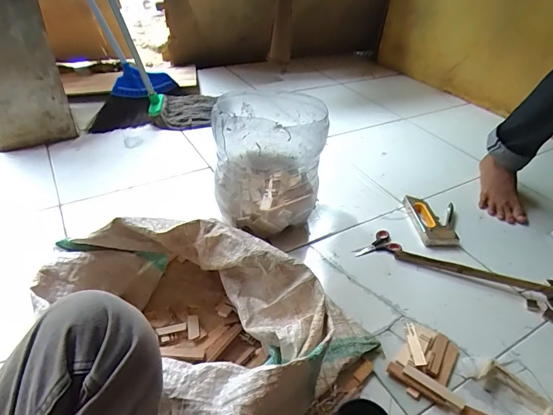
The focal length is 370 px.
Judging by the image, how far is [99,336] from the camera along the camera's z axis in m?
0.352

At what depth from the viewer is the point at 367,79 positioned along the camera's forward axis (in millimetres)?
1589

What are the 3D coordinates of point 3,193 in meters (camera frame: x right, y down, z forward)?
(-0.676, -0.036, 0.927)

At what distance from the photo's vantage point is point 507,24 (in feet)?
4.459

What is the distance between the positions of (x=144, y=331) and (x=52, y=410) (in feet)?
0.317

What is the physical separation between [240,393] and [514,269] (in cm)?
70.6

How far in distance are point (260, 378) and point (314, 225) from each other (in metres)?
0.492

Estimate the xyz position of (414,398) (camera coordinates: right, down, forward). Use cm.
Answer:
(22.1, 30.8, 60.2)

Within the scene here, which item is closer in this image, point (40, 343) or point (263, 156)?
point (40, 343)

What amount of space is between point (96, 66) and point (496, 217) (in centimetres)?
173.5

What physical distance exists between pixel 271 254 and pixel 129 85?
0.911m

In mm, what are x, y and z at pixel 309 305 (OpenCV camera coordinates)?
(51, 152, 582)

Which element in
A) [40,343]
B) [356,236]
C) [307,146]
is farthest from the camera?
[356,236]

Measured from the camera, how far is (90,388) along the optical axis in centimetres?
33.5

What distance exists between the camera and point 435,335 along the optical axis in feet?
2.268

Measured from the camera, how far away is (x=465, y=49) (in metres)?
1.478

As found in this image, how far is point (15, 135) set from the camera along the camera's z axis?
1.053 m

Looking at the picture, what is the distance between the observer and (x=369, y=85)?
5.028 feet

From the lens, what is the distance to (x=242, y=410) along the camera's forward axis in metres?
0.452

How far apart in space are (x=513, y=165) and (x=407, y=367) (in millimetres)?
642

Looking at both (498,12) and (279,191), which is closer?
(279,191)

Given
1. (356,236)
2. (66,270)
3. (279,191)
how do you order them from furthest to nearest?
1. (356,236)
2. (279,191)
3. (66,270)

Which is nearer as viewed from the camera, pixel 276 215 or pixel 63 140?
pixel 276 215
